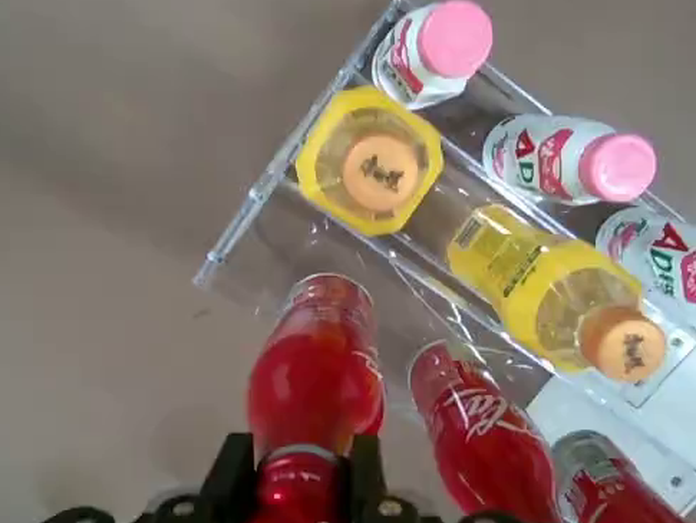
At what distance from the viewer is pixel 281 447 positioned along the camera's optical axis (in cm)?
14.7

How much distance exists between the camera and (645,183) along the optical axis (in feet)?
1.073

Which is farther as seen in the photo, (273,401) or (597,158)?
(597,158)

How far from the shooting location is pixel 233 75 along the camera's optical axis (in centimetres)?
49.4

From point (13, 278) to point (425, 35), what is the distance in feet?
1.477

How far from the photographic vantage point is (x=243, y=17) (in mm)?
484

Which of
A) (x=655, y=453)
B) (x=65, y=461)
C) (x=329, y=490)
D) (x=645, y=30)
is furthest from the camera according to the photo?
(x=65, y=461)

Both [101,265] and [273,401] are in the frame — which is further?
[101,265]

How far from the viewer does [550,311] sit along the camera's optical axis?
267mm

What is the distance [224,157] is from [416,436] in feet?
1.115

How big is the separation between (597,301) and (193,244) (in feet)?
1.240

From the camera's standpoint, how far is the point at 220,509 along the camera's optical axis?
11.2cm

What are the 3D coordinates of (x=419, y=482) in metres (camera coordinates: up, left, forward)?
(-0.236, -0.077, 0.589)

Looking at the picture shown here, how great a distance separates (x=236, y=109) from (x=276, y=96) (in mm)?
38

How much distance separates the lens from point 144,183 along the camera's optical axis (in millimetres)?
513

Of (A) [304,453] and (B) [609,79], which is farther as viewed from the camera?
(B) [609,79]

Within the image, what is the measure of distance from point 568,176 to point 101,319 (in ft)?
1.442

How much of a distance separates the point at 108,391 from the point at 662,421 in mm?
500

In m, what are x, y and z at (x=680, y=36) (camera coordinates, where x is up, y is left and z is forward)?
(0.196, -0.291, 0.498)

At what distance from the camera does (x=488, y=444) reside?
0.246 meters

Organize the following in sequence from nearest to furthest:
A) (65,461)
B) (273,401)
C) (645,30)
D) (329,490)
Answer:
(329,490) < (273,401) < (645,30) < (65,461)

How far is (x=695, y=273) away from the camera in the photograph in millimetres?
396

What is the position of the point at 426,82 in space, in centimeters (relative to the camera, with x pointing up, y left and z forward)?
(10.7, -4.7, 34.0)
